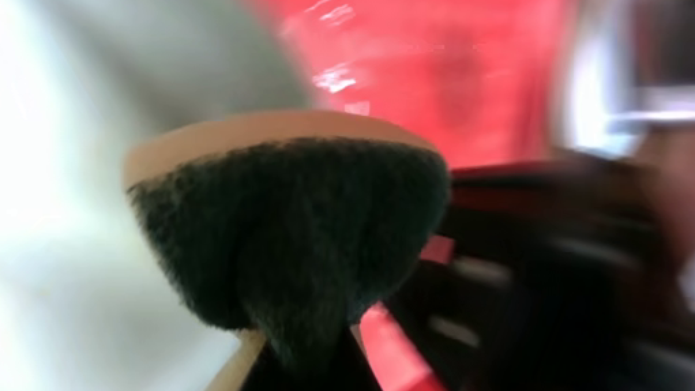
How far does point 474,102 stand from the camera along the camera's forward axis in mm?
263

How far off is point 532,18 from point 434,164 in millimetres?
244

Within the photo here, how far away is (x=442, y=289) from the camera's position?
0.422 feet

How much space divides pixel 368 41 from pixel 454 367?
13.2cm

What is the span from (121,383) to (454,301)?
0.11 meters

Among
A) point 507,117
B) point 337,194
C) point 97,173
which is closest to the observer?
point 337,194

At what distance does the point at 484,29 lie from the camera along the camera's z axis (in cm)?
25.2

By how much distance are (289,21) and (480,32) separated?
5.25 inches

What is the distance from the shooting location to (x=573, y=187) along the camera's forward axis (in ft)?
0.40

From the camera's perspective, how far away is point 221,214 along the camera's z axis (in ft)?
0.24

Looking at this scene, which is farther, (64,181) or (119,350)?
(119,350)

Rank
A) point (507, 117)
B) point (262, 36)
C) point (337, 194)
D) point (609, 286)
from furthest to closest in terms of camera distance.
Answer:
point (507, 117) → point (262, 36) → point (609, 286) → point (337, 194)

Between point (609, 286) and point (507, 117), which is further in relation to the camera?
point (507, 117)

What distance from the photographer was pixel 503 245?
115mm

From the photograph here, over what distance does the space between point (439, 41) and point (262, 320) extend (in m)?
0.19

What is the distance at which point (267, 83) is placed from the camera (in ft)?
0.52

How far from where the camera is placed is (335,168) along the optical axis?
0.252 feet

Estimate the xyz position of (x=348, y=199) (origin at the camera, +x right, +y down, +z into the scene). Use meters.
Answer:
(0.000, 0.001, 0.079)

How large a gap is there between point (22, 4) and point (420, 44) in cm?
16.4

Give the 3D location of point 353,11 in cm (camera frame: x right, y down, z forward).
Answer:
(0.2, -7.5, 18.0)

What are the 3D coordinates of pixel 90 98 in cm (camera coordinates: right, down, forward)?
(-7.2, -2.7, 11.8)

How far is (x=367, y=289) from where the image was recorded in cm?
8.6
